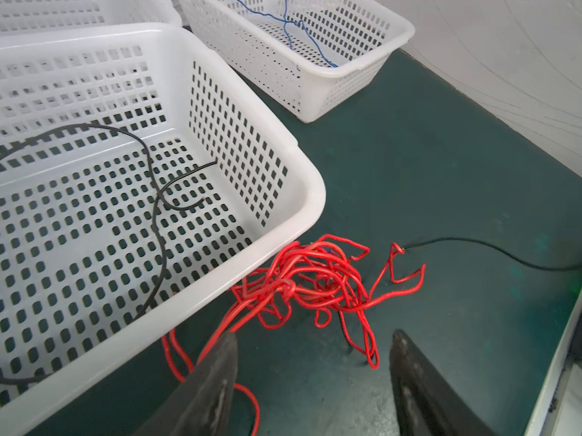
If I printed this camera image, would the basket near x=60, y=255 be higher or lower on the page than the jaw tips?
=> Higher.
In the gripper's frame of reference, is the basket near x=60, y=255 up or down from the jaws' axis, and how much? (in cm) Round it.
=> 5cm down.
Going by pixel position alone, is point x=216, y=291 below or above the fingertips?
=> Above.
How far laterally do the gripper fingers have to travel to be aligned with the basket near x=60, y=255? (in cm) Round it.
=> 22cm to the left.
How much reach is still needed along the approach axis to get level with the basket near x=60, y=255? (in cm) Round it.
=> Roughly 12cm.
